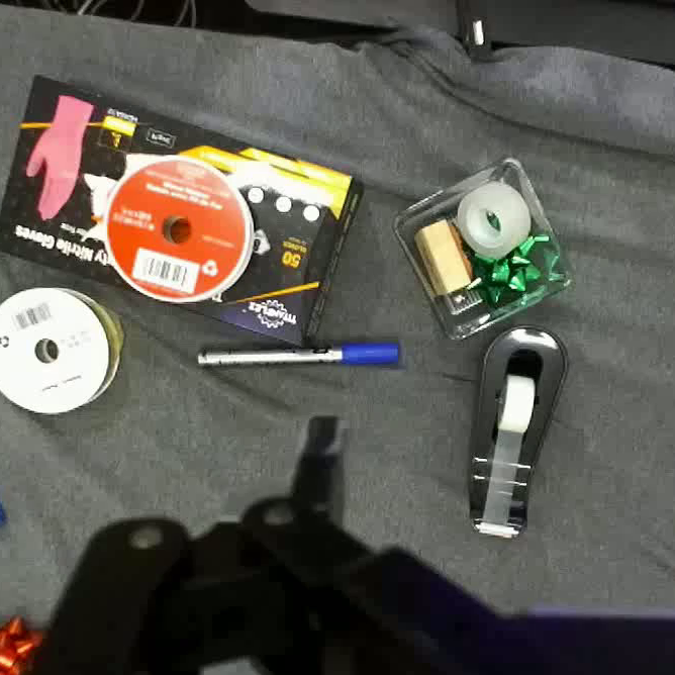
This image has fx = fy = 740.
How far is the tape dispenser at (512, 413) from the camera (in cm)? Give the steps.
Real size ≈ 16.2 cm
Edges: (483, 532), (534, 327)
Apparent size = √((534 - 483)² + (532 - 327)²) = 211 px
Depth = focal length × real size / apparent size = 740 × 16.2 / 211 = 56.8 cm
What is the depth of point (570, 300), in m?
0.607
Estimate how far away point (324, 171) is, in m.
0.565
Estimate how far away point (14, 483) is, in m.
0.627
